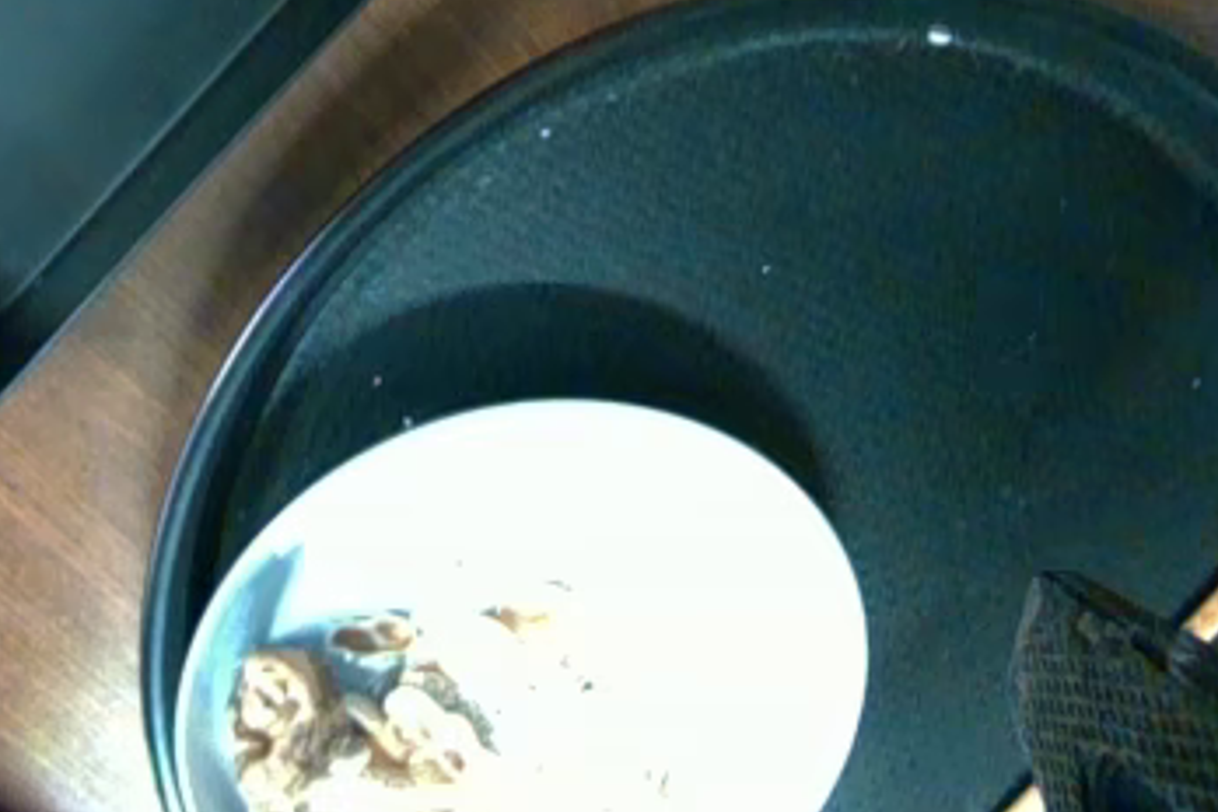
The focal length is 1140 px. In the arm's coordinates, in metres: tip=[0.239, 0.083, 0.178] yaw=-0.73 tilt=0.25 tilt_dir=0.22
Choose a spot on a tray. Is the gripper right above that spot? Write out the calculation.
Tray: at (897, 222)
Going straight down, the gripper lands at: (359, 194)
Gap right in the picture ≈ 0.142 m
Gap up in the picture ≈ -0.013 m
Picture right, in the arm's axes = (cos(yaw), sin(yaw)) = (cos(-0.73), sin(-0.73)) = (0.745, -0.667)
Picture up, in the arm's axes = (-sin(yaw), cos(yaw)) = (0.667, 0.745)
Move = gap right × picture right + gap up × picture up = 0.142 × (0.745, -0.667) + (-0.013) × (0.667, 0.745) = (0.097, -0.104) m
Target = tip + move = (0.239, 0.083) + (0.097, -0.104) = (0.336, -0.021) m
Distance to move = √(0.097² + (-0.104)²) = 0.142 m
Lined up (within 0.02 m)? 0.142 ≥ 0.02, so no
